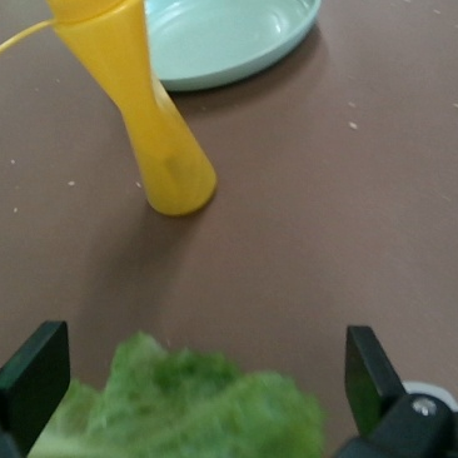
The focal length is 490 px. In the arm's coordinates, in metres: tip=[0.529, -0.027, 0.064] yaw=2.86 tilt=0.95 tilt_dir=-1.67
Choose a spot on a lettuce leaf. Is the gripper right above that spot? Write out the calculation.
Lettuce leaf: at (169, 404)
Spot straight below the gripper: (243, 385)
Offset right in the image ≈ -0.037 m
Offset up in the image ≈ 0.001 m
Image right, in the arm's axes = (cos(yaw), sin(yaw)) = (cos(2.86), sin(2.86)) = (-0.961, 0.278)
Image up, in the arm's axes = (-sin(yaw), cos(yaw)) = (-0.278, -0.961)
Move = offset right · image right + offset up · image up = -0.037 · (-0.961, 0.278) + 0.001 · (-0.278, -0.961) = (0.035, -0.011) m
Goal = tip + move = (0.529, -0.027) + (0.035, -0.011) = (0.564, -0.038) m
Distance to move = √(0.035² + (-0.011)²) = 0.037 m
Lined up (within 0.02 m)? 0.037 ≥ 0.02, so no
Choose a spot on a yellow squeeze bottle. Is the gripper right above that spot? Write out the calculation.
Yellow squeeze bottle: at (94, 0)
Spot straight below the gripper: (243, 385)
Offset right in the image ≈ -0.038 m
Offset up in the image ≈ 0.127 m
Image right, in the arm's axes = (cos(yaw), sin(yaw)) = (cos(2.86), sin(2.86)) = (-0.961, 0.278)
Image up, in the arm's axes = (-sin(yaw), cos(yaw)) = (-0.278, -0.961)
Move = offset right · image right + offset up · image up = -0.038 · (-0.961, 0.278) + 0.127 · (-0.278, -0.961) = (0.001, -0.133) m
Goal = tip + move = (0.529, -0.027) + (0.001, -0.133) = (0.530, -0.160) m
Distance to move = √(0.001² + (-0.133)²) = 0.133 m
Lined up (within 0.02 m)? 0.133 ≥ 0.02, so no
